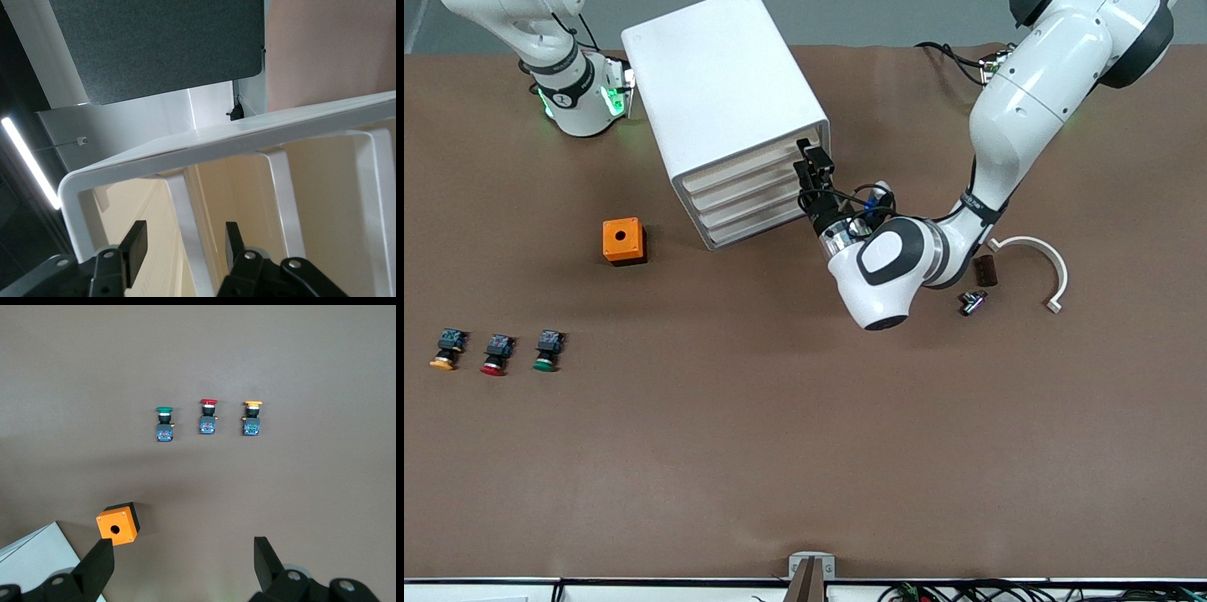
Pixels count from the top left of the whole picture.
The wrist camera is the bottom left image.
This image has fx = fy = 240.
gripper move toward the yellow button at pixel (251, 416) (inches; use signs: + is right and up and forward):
[5.3, 4.0, 15.9]
